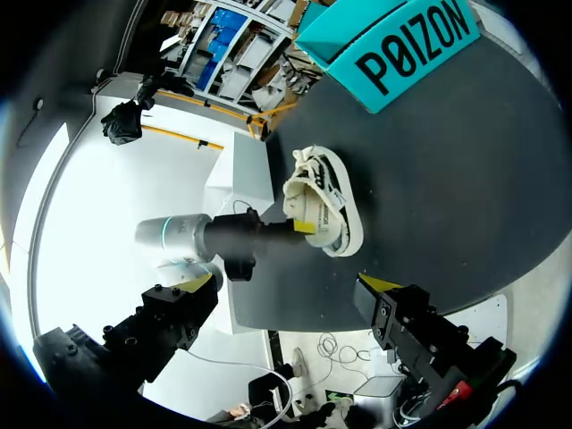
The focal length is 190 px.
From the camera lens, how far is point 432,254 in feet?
0.700

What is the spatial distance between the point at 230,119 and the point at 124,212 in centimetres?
167.3

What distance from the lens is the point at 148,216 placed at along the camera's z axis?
4.435 feet

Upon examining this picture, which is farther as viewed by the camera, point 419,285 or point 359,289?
point 419,285

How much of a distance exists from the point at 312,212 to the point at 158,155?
189.7 cm

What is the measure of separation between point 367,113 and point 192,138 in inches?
57.90

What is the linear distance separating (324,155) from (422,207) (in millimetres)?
213

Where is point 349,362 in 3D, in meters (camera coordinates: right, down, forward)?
(0.429, 1.042, 0.948)

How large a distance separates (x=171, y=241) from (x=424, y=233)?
430 mm

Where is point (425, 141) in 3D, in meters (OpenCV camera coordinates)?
(0.235, -0.119, 0.239)

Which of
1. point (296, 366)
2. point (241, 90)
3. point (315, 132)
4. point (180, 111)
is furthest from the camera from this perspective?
point (241, 90)

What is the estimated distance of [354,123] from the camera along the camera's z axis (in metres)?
0.375

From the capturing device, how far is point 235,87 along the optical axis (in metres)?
1.850

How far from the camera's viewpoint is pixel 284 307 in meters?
0.461

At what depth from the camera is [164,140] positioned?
1597 millimetres

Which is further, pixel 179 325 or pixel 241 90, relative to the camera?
pixel 241 90

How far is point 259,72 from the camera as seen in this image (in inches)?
80.29

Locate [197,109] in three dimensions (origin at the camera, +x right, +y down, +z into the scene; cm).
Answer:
(-109.8, -126.7, 189.0)

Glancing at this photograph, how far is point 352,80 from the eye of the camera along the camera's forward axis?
0.851ft

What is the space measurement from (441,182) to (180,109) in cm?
245.4

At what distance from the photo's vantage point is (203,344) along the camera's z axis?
1.204 m

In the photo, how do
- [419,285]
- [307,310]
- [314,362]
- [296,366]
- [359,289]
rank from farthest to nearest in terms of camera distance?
[296,366]
[314,362]
[307,310]
[419,285]
[359,289]

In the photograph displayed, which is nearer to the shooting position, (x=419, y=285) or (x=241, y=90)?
(x=419, y=285)
